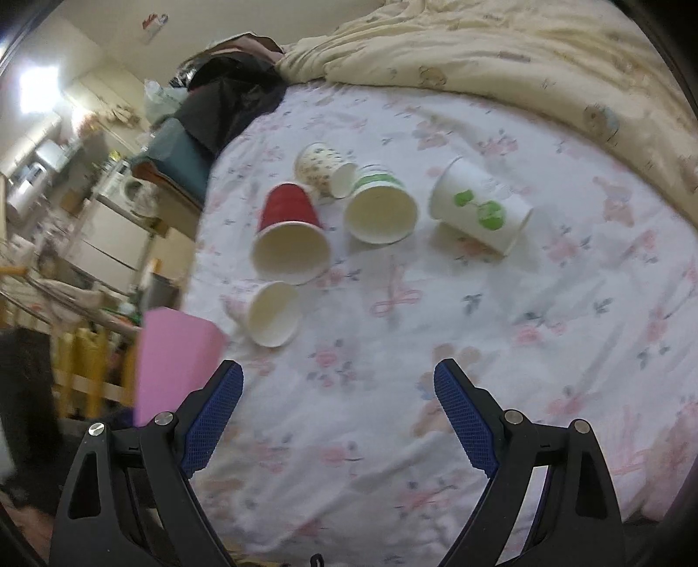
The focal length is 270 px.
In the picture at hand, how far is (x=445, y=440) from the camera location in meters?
0.169

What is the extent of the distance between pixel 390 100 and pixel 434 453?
54.6 centimetres

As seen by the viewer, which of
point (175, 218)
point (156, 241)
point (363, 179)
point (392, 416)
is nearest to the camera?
point (392, 416)

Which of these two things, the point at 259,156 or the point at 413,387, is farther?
the point at 259,156

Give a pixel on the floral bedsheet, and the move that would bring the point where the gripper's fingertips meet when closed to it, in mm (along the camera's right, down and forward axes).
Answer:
(479, 326), offset (117, -6, 72)

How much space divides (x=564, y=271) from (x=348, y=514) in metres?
0.278

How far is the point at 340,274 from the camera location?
297mm

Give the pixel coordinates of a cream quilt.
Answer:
(502, 52)

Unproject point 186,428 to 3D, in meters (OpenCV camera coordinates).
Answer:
(-0.048, 0.044, 0.067)

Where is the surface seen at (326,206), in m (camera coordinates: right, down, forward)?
(-0.015, -0.114, 0.355)

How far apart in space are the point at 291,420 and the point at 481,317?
0.202m

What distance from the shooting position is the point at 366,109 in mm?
431

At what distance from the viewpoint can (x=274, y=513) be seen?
7.38 inches

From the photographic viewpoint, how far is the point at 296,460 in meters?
0.216

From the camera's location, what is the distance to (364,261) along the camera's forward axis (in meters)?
0.289

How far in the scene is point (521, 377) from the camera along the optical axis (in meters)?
0.165

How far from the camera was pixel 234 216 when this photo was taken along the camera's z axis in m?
0.455

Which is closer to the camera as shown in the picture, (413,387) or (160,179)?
(413,387)

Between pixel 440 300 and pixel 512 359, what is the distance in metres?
0.085
